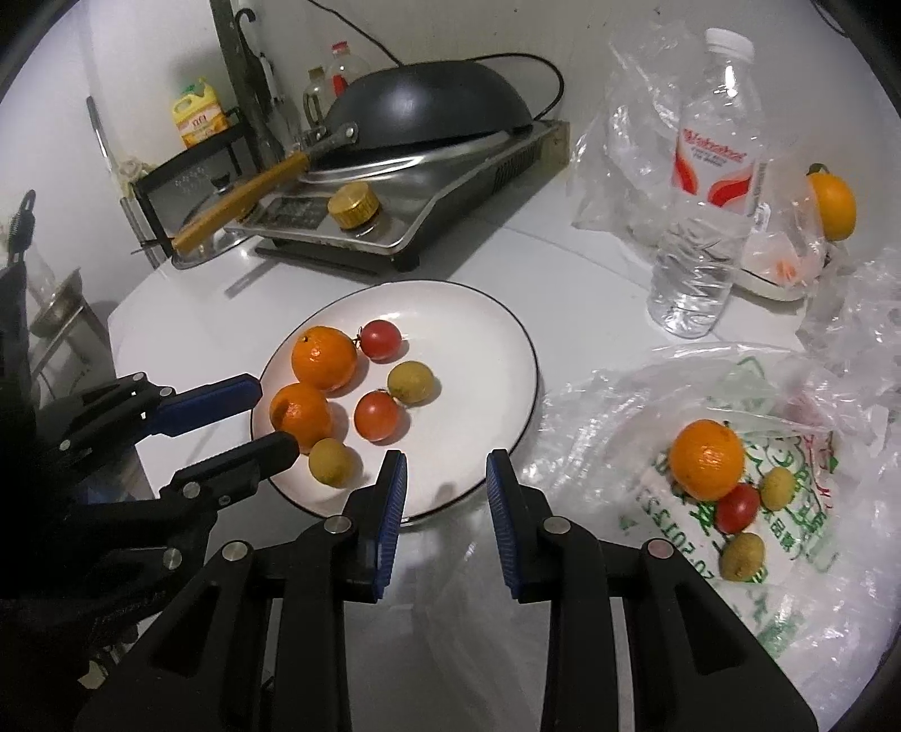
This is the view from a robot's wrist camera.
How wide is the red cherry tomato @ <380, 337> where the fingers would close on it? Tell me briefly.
The red cherry tomato @ <380, 337> is approximately 1.1 inches in width.
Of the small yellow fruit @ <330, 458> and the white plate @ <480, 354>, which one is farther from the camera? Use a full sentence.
Of the white plate @ <480, 354> and the small yellow fruit @ <330, 458>, the one with the larger depth is the white plate.
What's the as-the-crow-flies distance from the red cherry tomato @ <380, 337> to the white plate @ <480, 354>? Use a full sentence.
The vector from the red cherry tomato @ <380, 337> to the white plate @ <480, 354> has a length of 2.6 inches.
